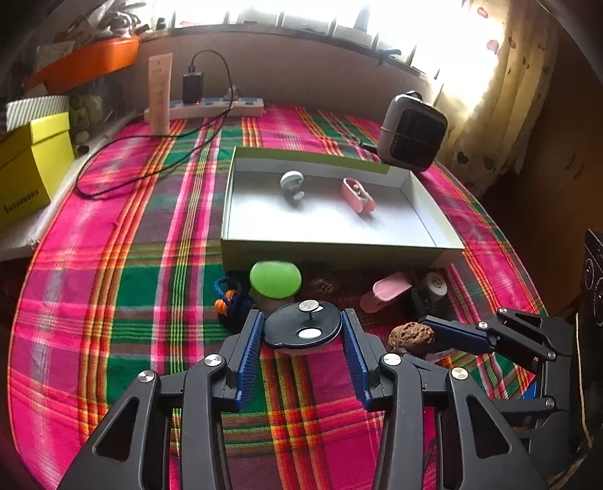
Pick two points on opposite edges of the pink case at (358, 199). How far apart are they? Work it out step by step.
True size ≈ 5.0 cm
Edges: (343, 179), (370, 213)
Apparent size = sqrt((370 - 343)^2 + (213 - 179)^2) = 43 px
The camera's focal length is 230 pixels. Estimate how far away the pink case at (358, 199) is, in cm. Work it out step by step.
Depth = focal length * true size / apparent size = 230 * 5.0 / 43 = 26.7 cm
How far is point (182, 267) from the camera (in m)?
0.17
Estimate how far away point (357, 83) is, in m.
0.52
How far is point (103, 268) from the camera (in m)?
0.15
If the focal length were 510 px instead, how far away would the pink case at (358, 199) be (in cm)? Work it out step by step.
Depth = focal length * true size / apparent size = 510 * 5.0 / 43 = 59.3 cm
